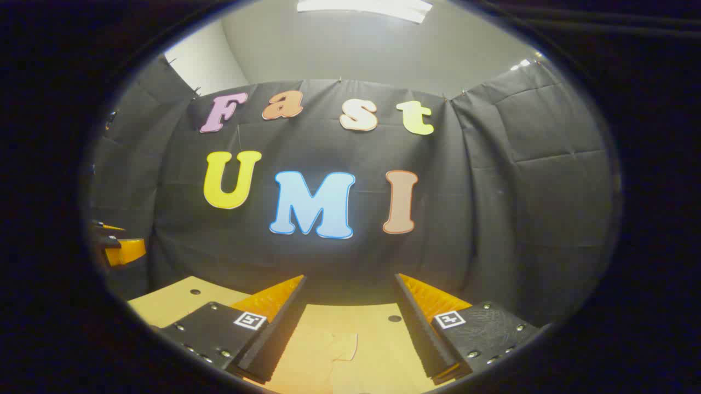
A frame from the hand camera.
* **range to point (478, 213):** 66.9 centimeters
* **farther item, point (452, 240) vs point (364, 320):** point (452, 240)
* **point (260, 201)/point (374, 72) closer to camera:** point (260, 201)
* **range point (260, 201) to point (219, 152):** 41.1 centimeters
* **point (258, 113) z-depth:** 79.6 centimeters
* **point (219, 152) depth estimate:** 69.5 centimeters
